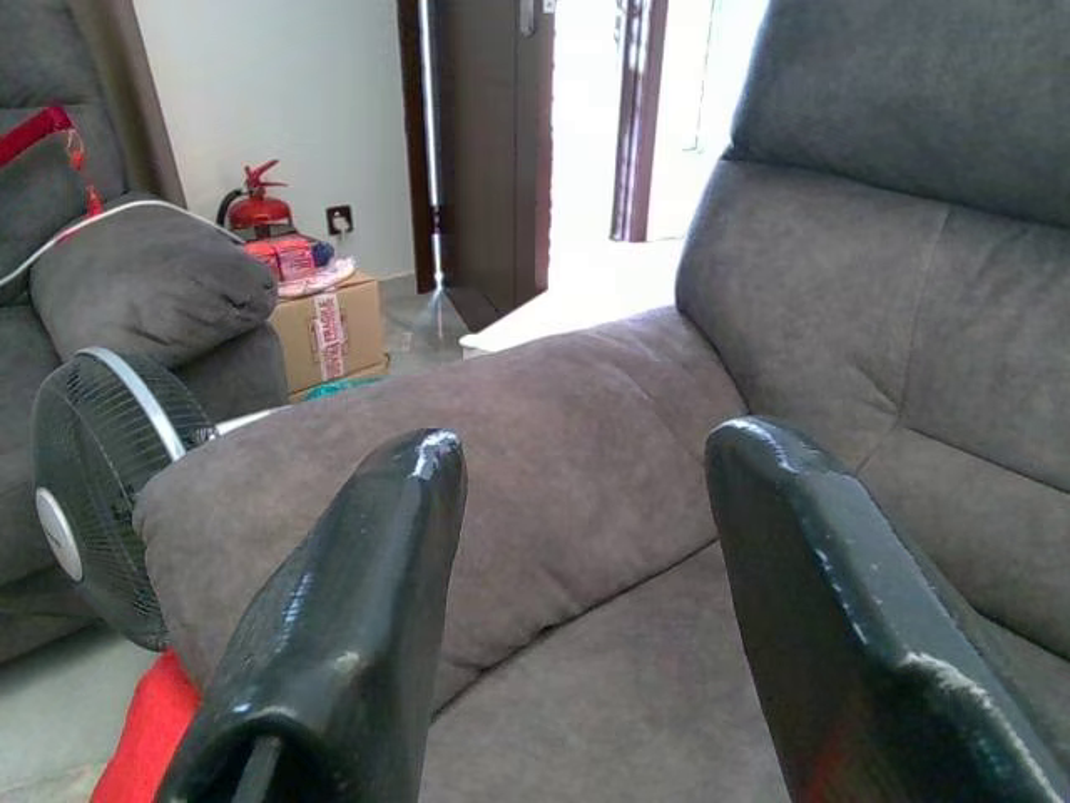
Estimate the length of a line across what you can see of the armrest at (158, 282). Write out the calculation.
Actual size ≈ 26.7 cm
Opposite edges: (50, 337), (234, 245)
Apparent size = √((234 − 50)² + (337 − 245)²) = 206 px
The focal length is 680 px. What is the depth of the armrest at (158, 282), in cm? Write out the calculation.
Depth = focal length × actual size ÷ apparent size = 680 × 26.7 ÷ 206 = 88.1 cm
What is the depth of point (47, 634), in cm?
92.2
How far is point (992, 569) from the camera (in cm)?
55.6
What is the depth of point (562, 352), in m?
0.70
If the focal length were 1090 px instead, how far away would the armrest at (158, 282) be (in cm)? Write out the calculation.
Depth = focal length × actual size ÷ apparent size = 1090 × 26.7 ÷ 206 = 141.3 cm
